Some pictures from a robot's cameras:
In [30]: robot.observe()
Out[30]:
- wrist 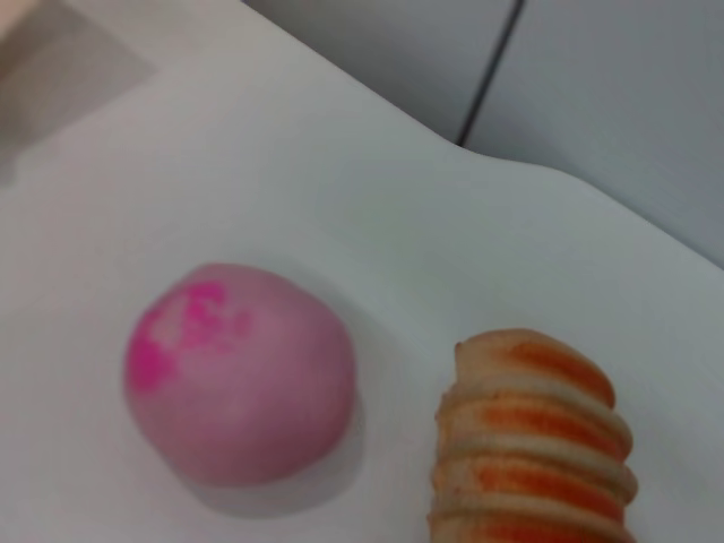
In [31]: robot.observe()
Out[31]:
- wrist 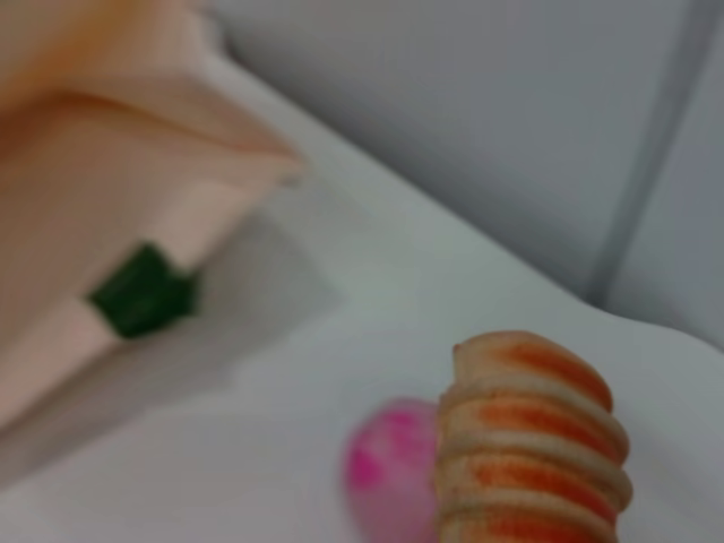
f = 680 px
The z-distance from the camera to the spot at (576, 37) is 308 mm.
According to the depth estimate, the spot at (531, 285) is 373 mm from the camera.
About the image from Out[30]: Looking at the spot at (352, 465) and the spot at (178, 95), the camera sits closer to the spot at (352, 465).
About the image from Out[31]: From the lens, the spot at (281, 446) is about 303 mm away.
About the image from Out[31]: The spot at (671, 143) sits 309 mm from the camera.
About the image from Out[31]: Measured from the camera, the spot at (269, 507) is 284 mm away.
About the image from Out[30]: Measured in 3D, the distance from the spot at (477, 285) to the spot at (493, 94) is 102 mm.
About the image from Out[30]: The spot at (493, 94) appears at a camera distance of 329 mm.
